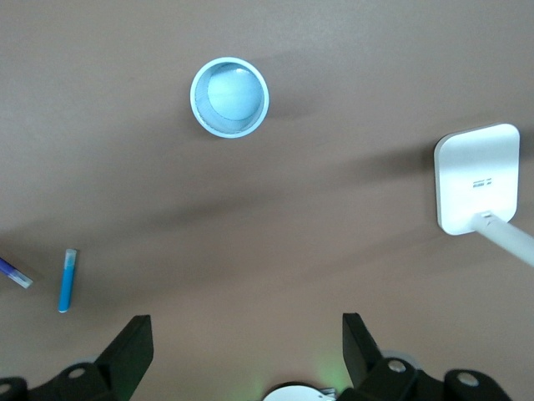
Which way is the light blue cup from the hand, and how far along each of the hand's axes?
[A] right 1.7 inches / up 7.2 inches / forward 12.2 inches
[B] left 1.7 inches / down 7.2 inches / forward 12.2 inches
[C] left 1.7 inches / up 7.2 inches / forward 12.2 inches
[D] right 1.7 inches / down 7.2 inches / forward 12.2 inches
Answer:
C
